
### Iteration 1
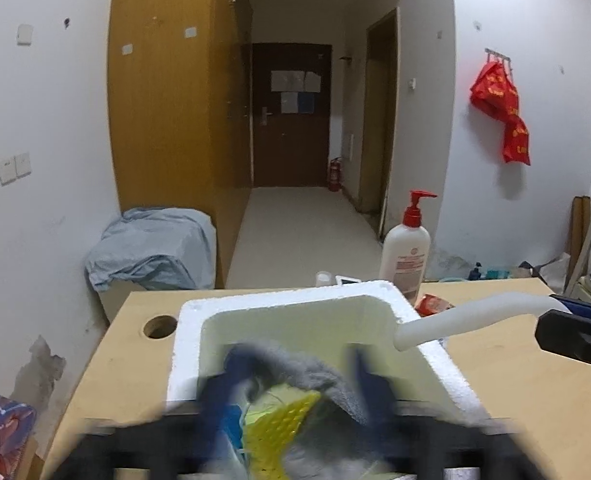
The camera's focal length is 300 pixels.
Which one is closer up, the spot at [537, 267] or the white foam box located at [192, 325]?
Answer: The white foam box located at [192, 325] is closest.
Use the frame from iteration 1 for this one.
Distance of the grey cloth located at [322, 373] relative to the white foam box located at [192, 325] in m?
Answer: I get 0.13 m.

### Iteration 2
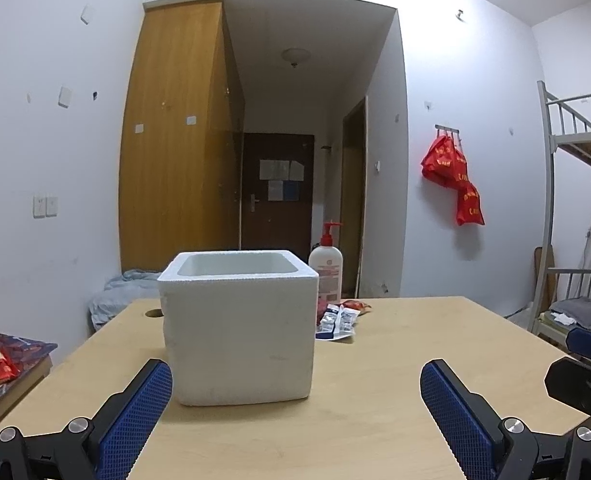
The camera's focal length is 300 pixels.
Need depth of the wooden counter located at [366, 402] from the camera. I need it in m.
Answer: About 0.32 m.
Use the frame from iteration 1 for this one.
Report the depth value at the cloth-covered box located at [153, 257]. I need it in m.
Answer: I'd estimate 1.17 m.
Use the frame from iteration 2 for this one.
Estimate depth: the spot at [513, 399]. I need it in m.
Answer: Roughly 0.29 m from the viewpoint.
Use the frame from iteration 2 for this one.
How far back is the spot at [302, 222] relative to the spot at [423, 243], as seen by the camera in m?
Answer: Close to 2.58 m.
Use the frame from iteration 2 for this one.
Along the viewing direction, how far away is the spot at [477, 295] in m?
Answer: Looks like 1.91 m.
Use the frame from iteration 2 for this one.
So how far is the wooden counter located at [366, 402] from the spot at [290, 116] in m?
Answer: Approximately 4.41 m.
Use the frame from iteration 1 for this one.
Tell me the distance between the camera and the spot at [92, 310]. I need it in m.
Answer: It's 1.18 m away.
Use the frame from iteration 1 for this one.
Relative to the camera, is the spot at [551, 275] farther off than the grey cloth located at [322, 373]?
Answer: yes
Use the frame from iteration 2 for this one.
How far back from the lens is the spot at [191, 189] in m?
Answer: Estimated at 1.75 m.
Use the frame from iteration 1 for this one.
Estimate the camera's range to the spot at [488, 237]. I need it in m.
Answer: 1.65 m, roughly.
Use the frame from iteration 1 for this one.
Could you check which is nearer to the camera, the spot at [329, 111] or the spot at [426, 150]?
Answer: It's the spot at [426, 150].
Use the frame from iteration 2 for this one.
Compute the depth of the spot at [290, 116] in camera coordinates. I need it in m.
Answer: It's about 4.21 m away.
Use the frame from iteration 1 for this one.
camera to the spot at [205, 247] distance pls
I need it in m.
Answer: The depth is 1.51 m.
